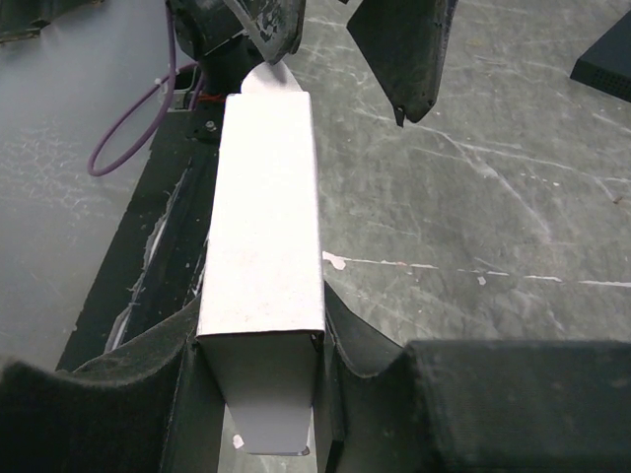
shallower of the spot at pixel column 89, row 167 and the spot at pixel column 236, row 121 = The spot at pixel column 236, row 121
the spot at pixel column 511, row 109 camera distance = 0.47 m
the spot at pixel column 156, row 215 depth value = 0.46 m
